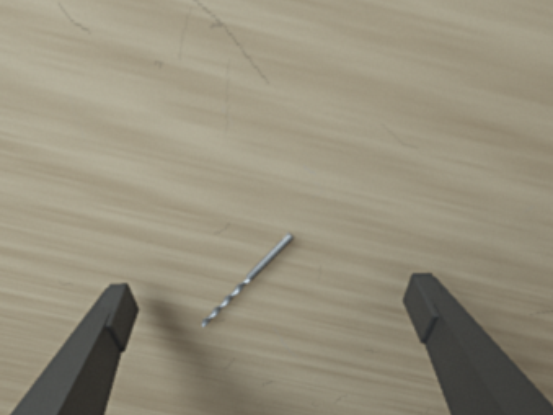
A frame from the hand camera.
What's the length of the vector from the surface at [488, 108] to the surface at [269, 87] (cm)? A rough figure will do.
Looks like 7 centimetres.

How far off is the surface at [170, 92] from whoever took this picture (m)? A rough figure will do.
Approximately 0.11 metres.

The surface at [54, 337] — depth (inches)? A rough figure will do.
6 inches, roughly.

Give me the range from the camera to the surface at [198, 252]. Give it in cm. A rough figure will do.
It's roughly 13 centimetres from the lens.

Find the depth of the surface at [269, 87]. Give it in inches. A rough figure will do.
Maybe 4 inches.

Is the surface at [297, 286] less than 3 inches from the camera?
No

